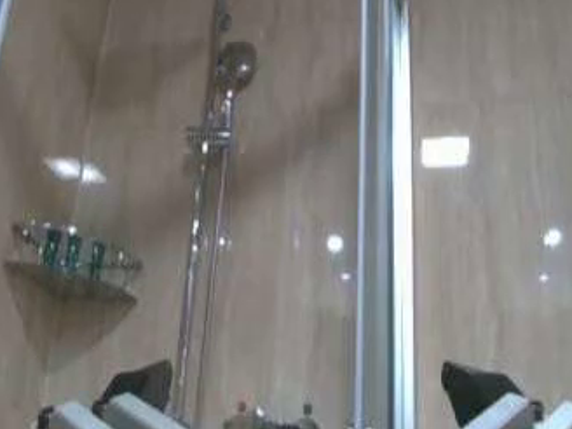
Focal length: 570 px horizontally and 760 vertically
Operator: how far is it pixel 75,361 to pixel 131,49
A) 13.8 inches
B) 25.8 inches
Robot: B)
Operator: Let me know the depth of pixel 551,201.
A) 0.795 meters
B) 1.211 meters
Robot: B)
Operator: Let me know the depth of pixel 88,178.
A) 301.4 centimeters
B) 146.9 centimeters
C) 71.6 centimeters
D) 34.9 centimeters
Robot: B)
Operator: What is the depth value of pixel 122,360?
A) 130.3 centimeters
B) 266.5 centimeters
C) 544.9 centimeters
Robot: A)
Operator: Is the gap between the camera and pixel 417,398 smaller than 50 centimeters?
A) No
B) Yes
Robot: A)
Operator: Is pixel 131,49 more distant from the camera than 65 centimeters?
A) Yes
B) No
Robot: A)
